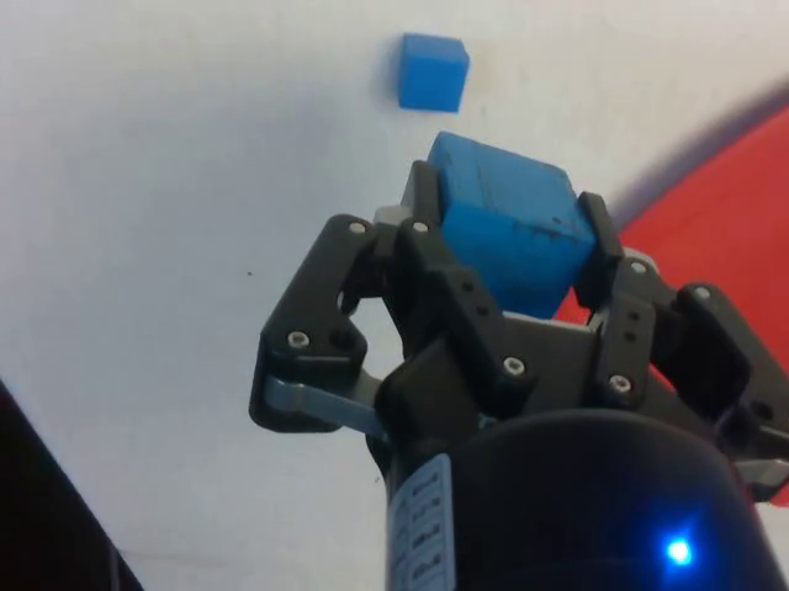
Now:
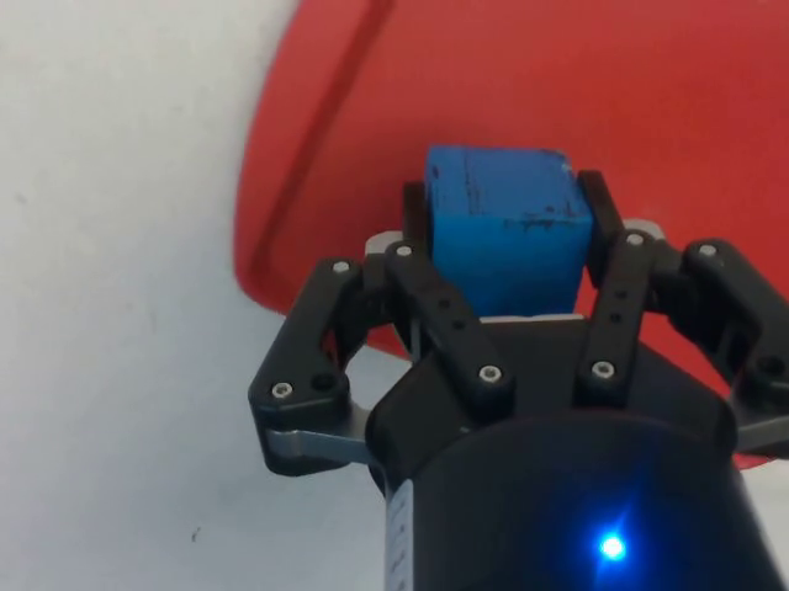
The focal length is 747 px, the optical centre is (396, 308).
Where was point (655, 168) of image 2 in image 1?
out of view
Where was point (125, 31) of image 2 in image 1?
[572, 130]
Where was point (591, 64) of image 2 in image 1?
out of view
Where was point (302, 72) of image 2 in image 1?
[693, 195]
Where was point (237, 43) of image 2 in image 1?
[637, 156]
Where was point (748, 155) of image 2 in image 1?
out of view
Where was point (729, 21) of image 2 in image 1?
out of view
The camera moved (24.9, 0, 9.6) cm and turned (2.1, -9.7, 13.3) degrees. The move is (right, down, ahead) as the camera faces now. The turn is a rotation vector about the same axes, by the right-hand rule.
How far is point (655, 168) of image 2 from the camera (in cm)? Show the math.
Same point in image 1: out of view, so can't triangulate
Depth by eye ≈ 35.5 cm
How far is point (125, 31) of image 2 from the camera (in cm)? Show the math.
Same point in image 1: (572, 130)
Lens distortion: small
With the camera's turn undone = (572, 130) rotated by (-2.1, 9.7, -13.3) degrees = (663, 98)
Disparity in x = 663 - 125 = 538 px
Pixels from centre = 663 - 396 = 267 px
Depth = (focal length × move right - pixels from centre × move ahead) / disparity = (747 × 24.9 - 267 × 9.6) / 538 = (18600.3 - 2563.2) / 538 = 16037.1 / 538 = 29.8 cm
